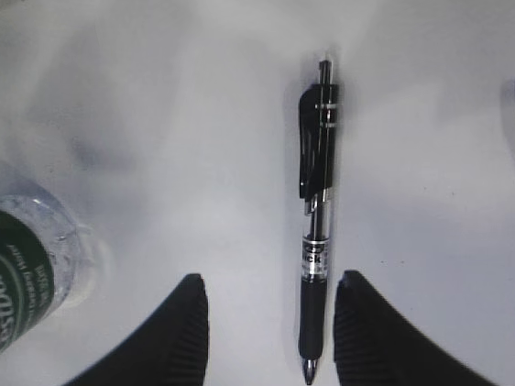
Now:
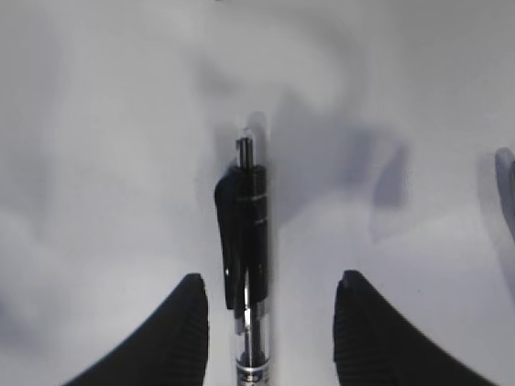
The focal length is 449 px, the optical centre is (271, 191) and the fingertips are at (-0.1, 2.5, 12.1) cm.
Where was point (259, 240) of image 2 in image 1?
[330, 139]
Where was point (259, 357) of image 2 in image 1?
[321, 234]
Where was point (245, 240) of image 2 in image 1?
[319, 138]
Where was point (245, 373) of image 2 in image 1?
[310, 246]
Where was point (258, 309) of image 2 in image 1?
[324, 195]
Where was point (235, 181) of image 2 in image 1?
[315, 92]
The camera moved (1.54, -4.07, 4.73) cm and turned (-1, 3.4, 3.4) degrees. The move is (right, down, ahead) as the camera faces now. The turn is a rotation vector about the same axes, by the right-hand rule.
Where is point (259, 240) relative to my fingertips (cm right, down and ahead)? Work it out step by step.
Same point in image 1: (330, 139)
Lens distortion: small
Corrected for the turn = (330, 139) rotated by (1, -3.4, -3.4) degrees = (300, 129)
Parallax in y = 129 - 240 = -111 px
Pixels from centre = 129 - 191 = -62 px
Depth = (focal length * move down - pixels from centre * move ahead) / parallax = (449 * (-4.07) - (-62) * 4.73) / (-111) = (-1827.43 - (-293.26)) / (-111) = -1534.17 / (-111) = 13.8 cm
Right of the camera = (x - centre x) * depth / focal length = (259 - 271) * 13.8 / 449 = -0.4 cm
Down from the camera = (y - centre y) * depth / focal length = (240 - 191) * 13.8 / 449 = 1.5 cm
Offset = (right, down, depth) - fingertips = (-0.4, 1.5, 13.8) - (-0.1, 2.5, 12.1) = (-0.3, -1.0, 1.7) cm
Between the fingers? no
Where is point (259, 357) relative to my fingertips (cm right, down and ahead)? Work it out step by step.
Same point in image 1: (321, 234)
Lens distortion: small
Corrected for the turn = (321, 234) rotated by (1, -3.4, -3.4) degrees = (296, 224)
Parallax in y = 224 - 357 = -133 px
Pixels from centre = 224 - 191 = 33 px
Depth = (focal length * move down - pixels from centre * move ahead) / parallax = (449 * (-4.07) - 33 * 4.73) / (-133) = (-1827.43 - 156.09) / (-133) = -1983.52 / (-133) = 14.9 cm
Right of the camera = (x - centre x) * depth / focal length = (259 - 271) * 14.9 / 449 = -0.4 cm
Down from the camera = (y - centre y) * depth / focal length = (357 - 191) * 14.9 / 449 = 5.5 cm
Offset = (right, down, depth) - fingertips = (-0.4, 5.5, 14.9) - (-0.1, 2.5, 12.1) = (-0.3, 3.0, 2.8) cm
Between the fingers? no
